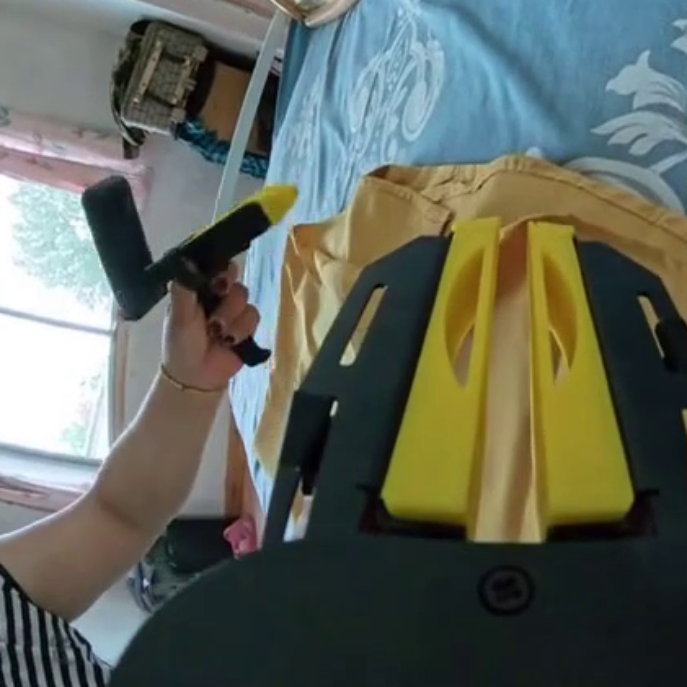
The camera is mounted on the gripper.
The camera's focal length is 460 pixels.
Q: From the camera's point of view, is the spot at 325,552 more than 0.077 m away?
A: No.
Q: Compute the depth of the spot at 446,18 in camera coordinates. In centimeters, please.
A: Approximately 30.9 cm.
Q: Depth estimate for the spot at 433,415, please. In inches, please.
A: Approximately 3.0 in.
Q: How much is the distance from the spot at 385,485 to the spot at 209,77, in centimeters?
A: Approximately 233.5 cm.
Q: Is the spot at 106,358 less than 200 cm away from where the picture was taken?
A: No.
